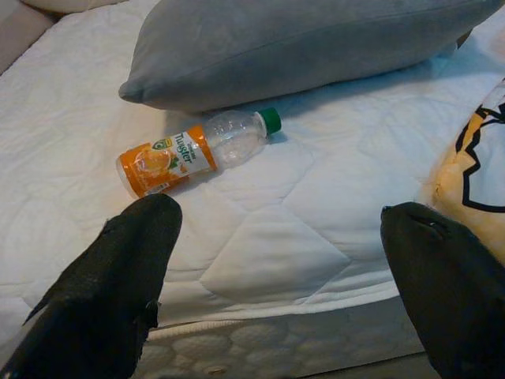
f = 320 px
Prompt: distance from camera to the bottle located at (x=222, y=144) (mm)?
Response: 382

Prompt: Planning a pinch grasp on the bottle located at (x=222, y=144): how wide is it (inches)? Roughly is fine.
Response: 2

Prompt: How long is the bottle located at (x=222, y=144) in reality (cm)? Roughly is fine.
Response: 19

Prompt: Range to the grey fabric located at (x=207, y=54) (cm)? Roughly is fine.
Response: 34

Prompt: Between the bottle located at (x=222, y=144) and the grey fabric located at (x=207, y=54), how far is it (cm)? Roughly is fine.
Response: 10

